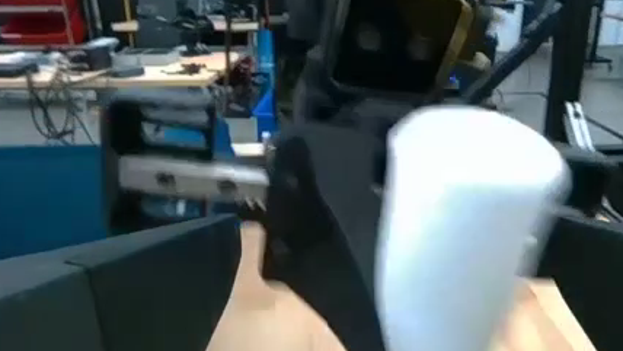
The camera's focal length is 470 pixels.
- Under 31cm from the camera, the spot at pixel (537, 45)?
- no
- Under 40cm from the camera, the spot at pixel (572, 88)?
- no
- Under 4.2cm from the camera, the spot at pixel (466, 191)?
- no
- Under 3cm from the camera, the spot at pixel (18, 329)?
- no
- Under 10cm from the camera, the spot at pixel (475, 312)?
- yes
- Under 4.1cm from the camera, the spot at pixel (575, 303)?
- no
